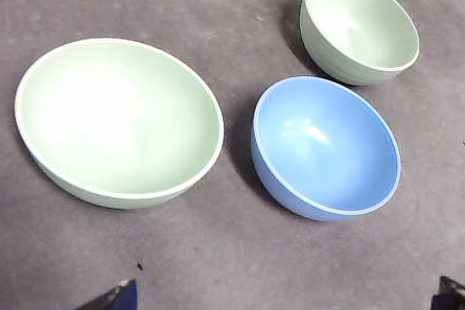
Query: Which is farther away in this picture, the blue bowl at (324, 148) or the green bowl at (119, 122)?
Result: the blue bowl
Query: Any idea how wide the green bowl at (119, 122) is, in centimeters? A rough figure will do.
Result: about 14 cm
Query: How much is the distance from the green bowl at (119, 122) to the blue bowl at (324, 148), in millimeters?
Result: about 184 mm
